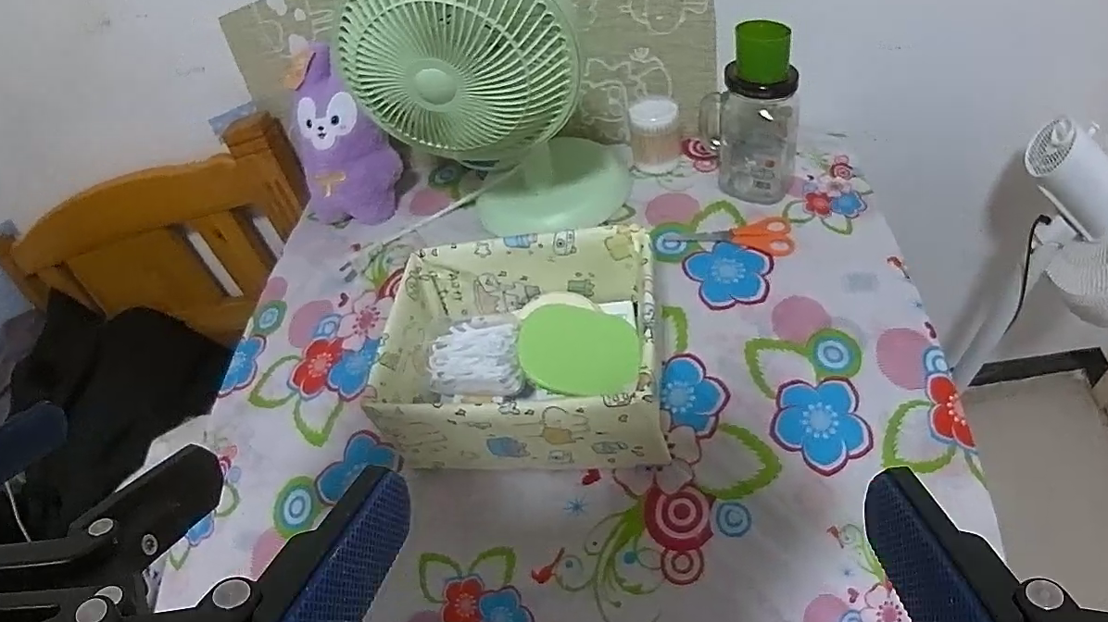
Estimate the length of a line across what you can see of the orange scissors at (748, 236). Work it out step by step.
Physical span ~ 11.5 cm
Endpoints: (677, 236), (791, 236)
Span in pixels = 791 - 677 = 114 px
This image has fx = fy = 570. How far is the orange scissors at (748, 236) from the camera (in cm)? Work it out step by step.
Distance from the camera = focal length * physical span / span in pixels = 570 * 11.5 / 114 = 57.5 cm
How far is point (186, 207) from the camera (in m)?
0.659
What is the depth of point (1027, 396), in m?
1.179
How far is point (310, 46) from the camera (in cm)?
54.5
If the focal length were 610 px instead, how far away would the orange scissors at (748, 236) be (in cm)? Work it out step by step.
Distance from the camera = focal length * physical span / span in pixels = 610 * 11.5 / 114 = 61.5 cm
